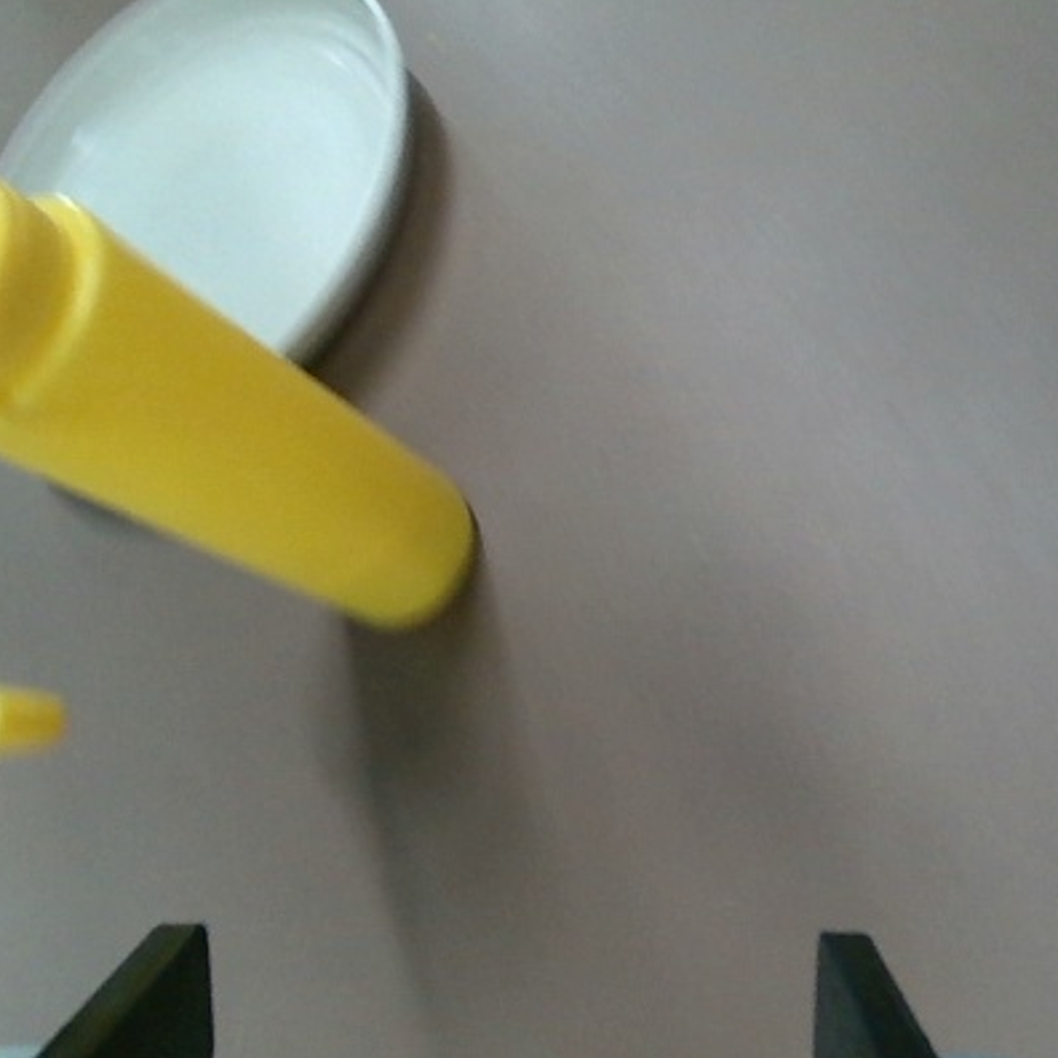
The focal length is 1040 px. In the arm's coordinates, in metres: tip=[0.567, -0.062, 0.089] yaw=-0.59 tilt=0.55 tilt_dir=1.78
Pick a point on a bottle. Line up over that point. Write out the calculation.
Bottle: at (161, 407)
Spot straight below the gripper: (699, 918)
Offset right in the picture ≈ -0.076 m
Offset up in the picture ≈ 0.104 m
Picture right, in the arm's axes = (cos(yaw), sin(yaw)) = (cos(-0.59), sin(-0.59)) = (0.831, -0.556)
Picture up, in the arm's axes = (-sin(yaw), cos(yaw)) = (0.556, 0.831)
Move = offset right · picture right + offset up · picture up = -0.076 · (0.831, -0.556) + 0.104 · (0.556, 0.831) = (-0.005, 0.129) m
New position = tip + move = (0.567, -0.062) + (-0.005, 0.129) = (0.562, 0.067) m
Length of the move = √((-0.005)² + 0.129²) = 0.129 m
Lined up to begin with (within 0.02 m)? 0.129 ≥ 0.02, so no
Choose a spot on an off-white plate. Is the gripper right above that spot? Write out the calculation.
Off-white plate: at (225, 145)
Spot straight below the gripper: (699, 918)
Offset right in the picture ≈ -0.166 m
Offset up in the picture ≈ 0.263 m
Picture right, in the arm's axes = (cos(yaw), sin(yaw)) = (cos(-0.59), sin(-0.59)) = (0.831, -0.556)
Picture up, in the arm's axes = (-sin(yaw), cos(yaw)) = (0.556, 0.831)
Move = offset right · picture right + offset up · picture up = -0.166 · (0.831, -0.556) + 0.263 · (0.556, 0.831) = (0.008, 0.311) m
New position = tip + move = (0.567, -0.062) + (0.008, 0.311) = (0.575, 0.249) m
Length of the move = √(0.008² + 0.311²) = 0.311 m
Lined up (within 0.02 m)? 0.311 ≥ 0.02, so no
